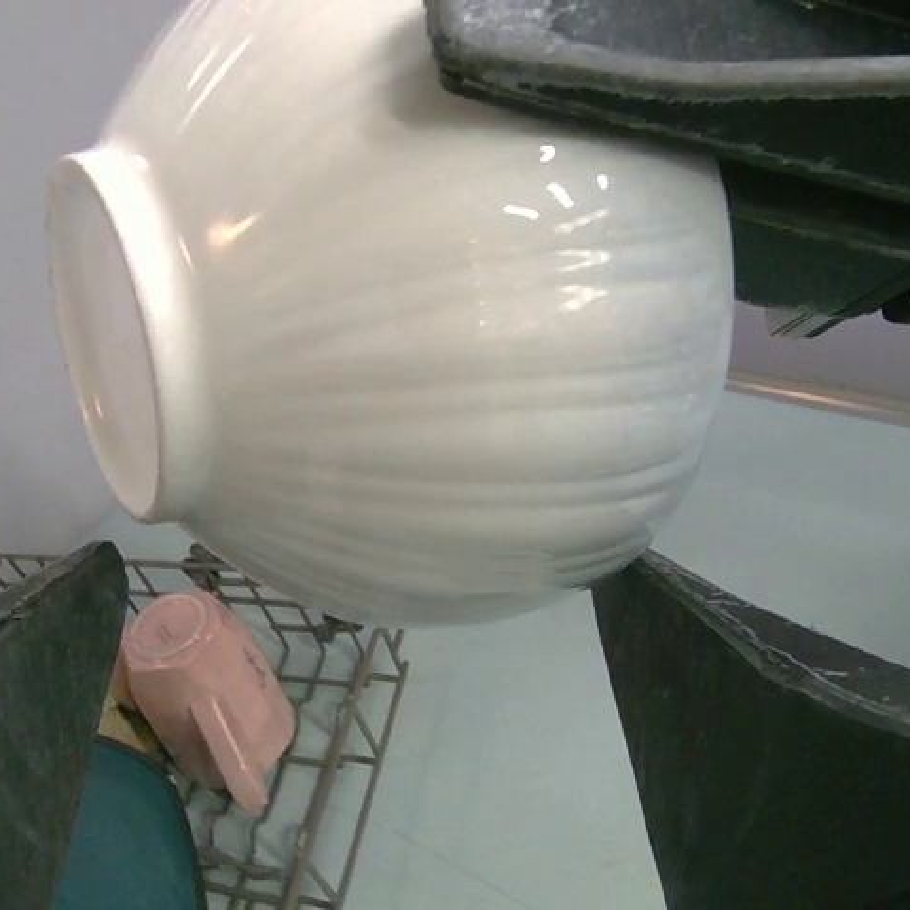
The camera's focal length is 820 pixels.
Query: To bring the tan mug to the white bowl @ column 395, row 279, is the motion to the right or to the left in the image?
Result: Right.
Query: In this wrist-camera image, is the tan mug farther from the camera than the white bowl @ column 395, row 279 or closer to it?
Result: Farther.
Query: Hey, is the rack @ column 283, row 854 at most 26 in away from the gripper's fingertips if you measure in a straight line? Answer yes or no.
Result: Yes.
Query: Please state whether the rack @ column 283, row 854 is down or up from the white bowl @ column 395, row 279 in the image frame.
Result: Down.
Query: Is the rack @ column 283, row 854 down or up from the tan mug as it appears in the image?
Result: Down.
